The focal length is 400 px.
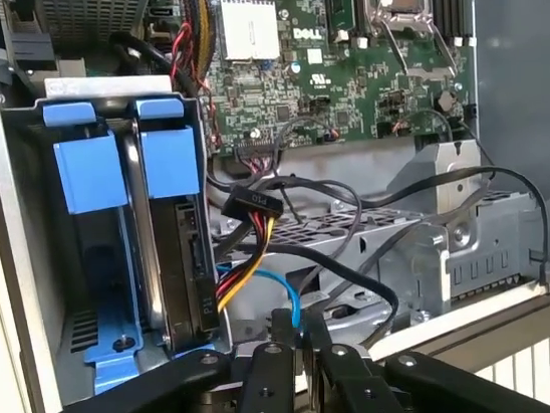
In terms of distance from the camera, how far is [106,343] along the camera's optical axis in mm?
192

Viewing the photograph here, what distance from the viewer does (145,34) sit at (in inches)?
10.86

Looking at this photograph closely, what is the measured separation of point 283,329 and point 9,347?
24.1 cm

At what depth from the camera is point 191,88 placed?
0.707ft

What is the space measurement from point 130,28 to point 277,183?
14.8 centimetres

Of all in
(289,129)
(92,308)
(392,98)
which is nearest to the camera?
(92,308)

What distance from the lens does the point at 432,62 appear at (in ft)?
1.291

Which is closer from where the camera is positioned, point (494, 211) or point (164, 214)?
point (164, 214)

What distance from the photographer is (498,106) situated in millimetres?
408

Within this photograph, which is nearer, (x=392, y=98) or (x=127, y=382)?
(x=127, y=382)

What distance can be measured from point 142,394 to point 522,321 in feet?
0.774

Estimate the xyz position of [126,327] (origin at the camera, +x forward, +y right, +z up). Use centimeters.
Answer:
(20.6, -7.8, -6.4)

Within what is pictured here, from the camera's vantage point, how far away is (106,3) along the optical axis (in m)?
0.201

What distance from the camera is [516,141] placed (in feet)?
1.309

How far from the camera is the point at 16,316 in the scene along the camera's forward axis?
13.2 cm

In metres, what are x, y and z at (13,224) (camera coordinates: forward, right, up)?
(0.126, -0.085, -0.006)

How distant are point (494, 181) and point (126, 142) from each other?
38.3 centimetres
